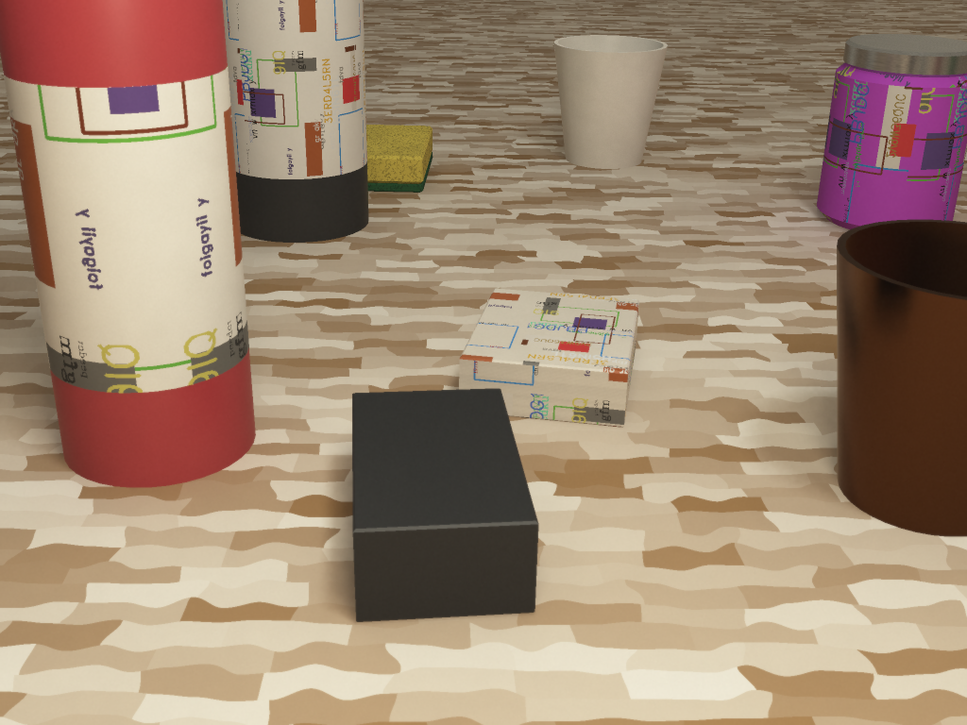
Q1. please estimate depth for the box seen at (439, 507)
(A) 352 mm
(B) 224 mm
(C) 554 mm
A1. A

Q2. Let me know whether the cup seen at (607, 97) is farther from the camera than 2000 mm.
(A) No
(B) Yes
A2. A

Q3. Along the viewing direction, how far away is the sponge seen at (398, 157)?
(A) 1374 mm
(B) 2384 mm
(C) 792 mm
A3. C

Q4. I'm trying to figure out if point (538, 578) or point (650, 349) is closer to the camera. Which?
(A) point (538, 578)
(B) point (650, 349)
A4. A

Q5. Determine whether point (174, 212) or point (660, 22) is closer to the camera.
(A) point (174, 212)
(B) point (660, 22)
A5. A

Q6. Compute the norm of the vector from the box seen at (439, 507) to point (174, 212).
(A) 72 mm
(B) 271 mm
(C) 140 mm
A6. C

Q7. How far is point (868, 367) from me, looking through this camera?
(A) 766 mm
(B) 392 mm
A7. B

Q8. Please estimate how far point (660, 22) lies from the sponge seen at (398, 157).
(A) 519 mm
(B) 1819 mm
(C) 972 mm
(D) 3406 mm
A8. C

